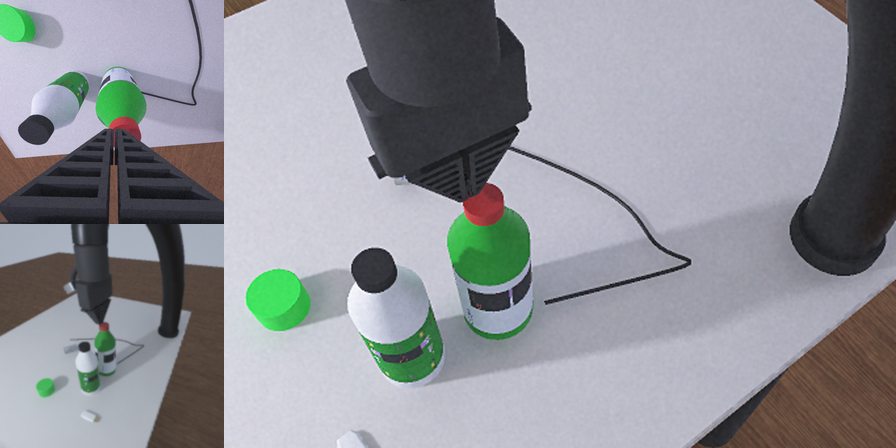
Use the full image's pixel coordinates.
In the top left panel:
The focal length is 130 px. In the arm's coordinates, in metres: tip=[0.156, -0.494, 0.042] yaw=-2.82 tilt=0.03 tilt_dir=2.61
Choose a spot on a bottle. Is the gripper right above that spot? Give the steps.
Bottle: at (121, 102)
Where the gripper would land: (114, 130)
Offset right in the image ≈ 0.007 m
Offset up in the image ≈ 0.012 m
Image right, in the arm's axes = (cos(yaw), sin(yaw)) = (cos(-2.82), sin(-2.82)) = (-0.949, -0.316)
Image up, in the arm's axes = (-sin(yaw), cos(yaw)) = (0.316, -0.949)
Move = offset right × image right + offset up × image up = 0.007 × (-0.949, -0.316) + 0.012 × (0.316, -0.949) = (-0.003, -0.014) m
Target = tip + move = (0.156, -0.494) + (-0.003, -0.014) = (0.153, -0.508) m
Length of the move = √((-0.003)² + (-0.014)²) = 0.014 m
Lined up (within 0.02 m)? 0.014 < 0.02, so yes
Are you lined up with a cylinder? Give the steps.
Cylinder: at (16, 24)
Where the gripper would land: (114, 130)
Offset right in the image ≈ -0.154 m
Offset up in the image ≈ 0.092 m
Image right, in the arm's axes = (cos(yaw), sin(yaw)) = (cos(-2.82), sin(-2.82)) = (-0.949, -0.316)
Image up, in the arm's axes = (-sin(yaw), cos(yaw)) = (0.316, -0.949)
Move = offset right × image right + offset up × image up = -0.154 × (-0.949, -0.316) + 0.092 × (0.316, -0.949) = (0.175, -0.039) m
Target = tip + move = (0.156, -0.494) + (0.175, -0.039) = (0.331, -0.533) m
Length of the move = √(0.175² + (-0.039)²) = 0.179 m
Lined up (within 0.02 m)? 0.179 ≥ 0.02, so no
